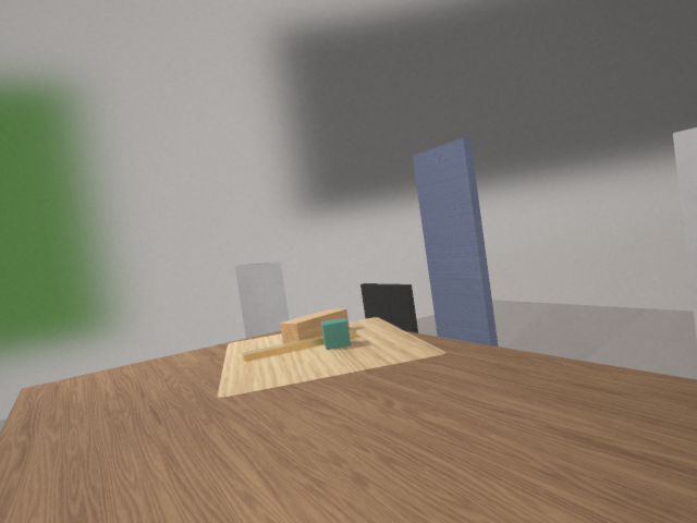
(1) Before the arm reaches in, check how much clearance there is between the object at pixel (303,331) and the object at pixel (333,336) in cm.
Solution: Around 6 centimetres.
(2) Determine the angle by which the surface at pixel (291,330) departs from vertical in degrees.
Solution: Around 0°.
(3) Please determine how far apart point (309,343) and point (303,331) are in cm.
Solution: Around 5 centimetres.
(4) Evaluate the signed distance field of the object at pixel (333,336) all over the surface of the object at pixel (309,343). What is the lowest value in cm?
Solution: Around 1 centimetre.
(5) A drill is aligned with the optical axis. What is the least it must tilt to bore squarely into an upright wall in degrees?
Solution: Around 3°.
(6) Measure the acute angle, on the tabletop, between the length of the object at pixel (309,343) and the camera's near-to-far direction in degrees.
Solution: Around 70°.
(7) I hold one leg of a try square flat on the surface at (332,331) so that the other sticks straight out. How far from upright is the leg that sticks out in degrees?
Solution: Around 90°.
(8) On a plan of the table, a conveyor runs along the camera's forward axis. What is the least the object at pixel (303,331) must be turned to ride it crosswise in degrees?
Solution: Around 45°.
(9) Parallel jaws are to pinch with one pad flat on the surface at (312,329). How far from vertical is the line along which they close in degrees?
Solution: Around 90°.
